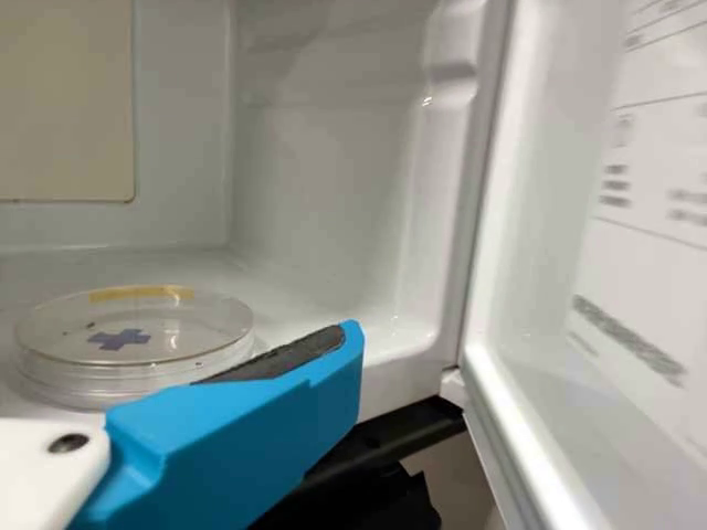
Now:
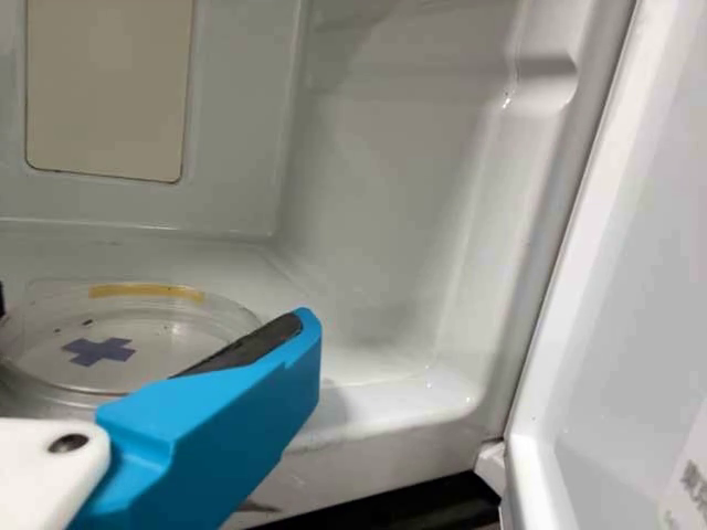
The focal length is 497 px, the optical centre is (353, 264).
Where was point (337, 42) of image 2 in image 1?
[269, 62]
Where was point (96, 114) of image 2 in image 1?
[49, 143]
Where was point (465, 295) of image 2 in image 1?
[414, 256]
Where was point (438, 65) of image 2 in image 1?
[365, 75]
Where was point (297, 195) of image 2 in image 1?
[247, 201]
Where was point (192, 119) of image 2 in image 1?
[141, 141]
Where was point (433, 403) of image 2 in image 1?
[401, 343]
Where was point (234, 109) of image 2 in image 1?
[179, 128]
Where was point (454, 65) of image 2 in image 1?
[379, 74]
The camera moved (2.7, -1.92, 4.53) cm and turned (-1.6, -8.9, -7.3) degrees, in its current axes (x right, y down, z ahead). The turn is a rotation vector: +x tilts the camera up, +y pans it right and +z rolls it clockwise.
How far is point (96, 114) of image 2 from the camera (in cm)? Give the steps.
Match in image 1: (49, 143)
Lens distortion: small
With the camera's turn undone = (49, 143) rotated by (1.6, 8.9, 7.3) degrees = (161, 107)
Parallax in x = 161 - 96 = 65 px
Pixels from centre = 161 - 353 = -192 px
Depth = (focal length · move right - pixels from centre · move ahead) / parallax = (497 · 2.7 - (-192) · 4.53) / 65 = (1341.9 - (-869.76)) / 65 = 2211.66 / 65 = 34.0 cm
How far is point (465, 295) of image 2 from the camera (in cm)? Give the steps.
Match in image 1: (414, 256)
Lens distortion: small
With the camera's turn undone = (414, 256) rotated by (1.6, 8.9, 7.3) degrees = (496, 255)
Parallax in y = 255 - 295 = -40 px
Pixels from centre = 255 - 264 = -9 px
Depth = (focal length · move down - pixels from centre · move ahead) / parallax = (497 · (-1.92) - (-9) · 4.53) / (-40) = (-954.24 - (-40.77)) / (-40) = -913.47 / (-40) = 22.8 cm
